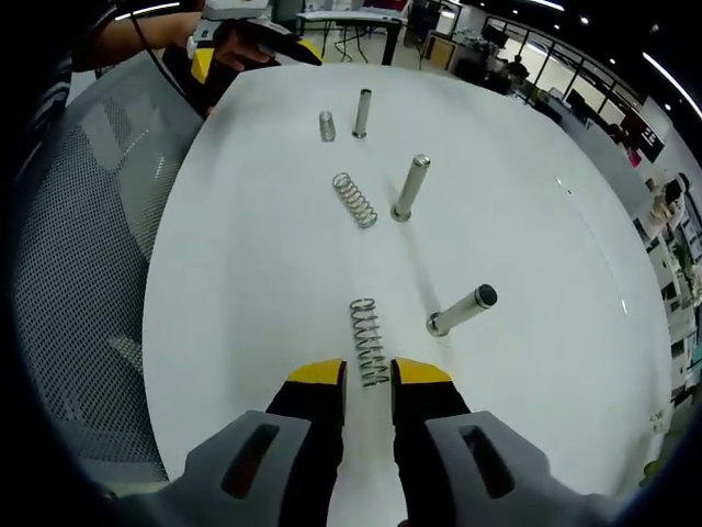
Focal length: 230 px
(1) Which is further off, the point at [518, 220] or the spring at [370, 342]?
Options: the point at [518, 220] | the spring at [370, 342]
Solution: the point at [518, 220]
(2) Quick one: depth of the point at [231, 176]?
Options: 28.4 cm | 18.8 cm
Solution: 18.8 cm
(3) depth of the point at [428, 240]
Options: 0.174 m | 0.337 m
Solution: 0.174 m
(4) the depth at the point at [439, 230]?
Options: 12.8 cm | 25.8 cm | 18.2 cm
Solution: 18.2 cm
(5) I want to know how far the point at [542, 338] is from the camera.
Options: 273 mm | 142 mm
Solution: 142 mm
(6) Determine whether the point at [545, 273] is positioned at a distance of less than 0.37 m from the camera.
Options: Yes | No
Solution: Yes
